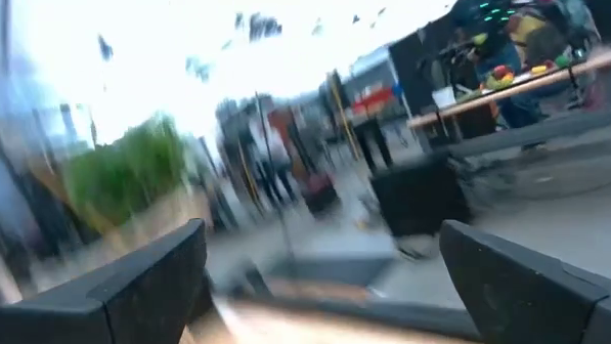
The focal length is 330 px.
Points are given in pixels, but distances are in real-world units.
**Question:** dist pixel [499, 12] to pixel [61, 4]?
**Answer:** 405.7 cm.

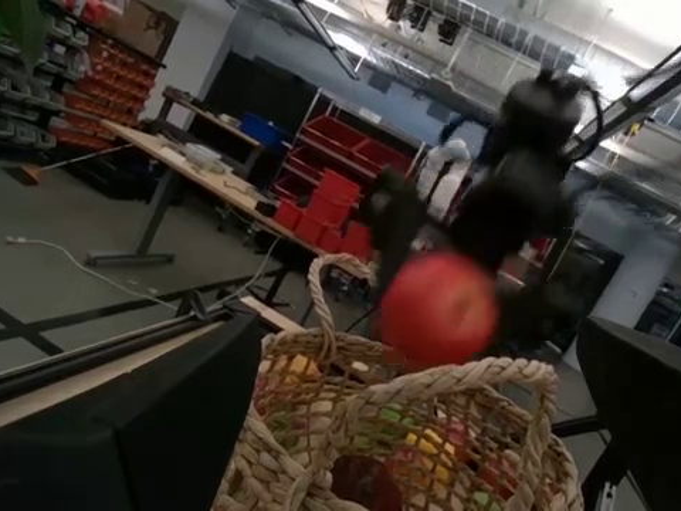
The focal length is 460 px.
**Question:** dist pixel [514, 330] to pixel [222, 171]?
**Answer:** 277.0 cm.

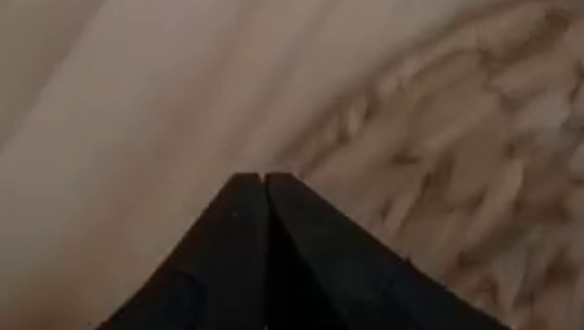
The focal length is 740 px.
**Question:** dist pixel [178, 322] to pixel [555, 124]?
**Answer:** 19.0 cm.

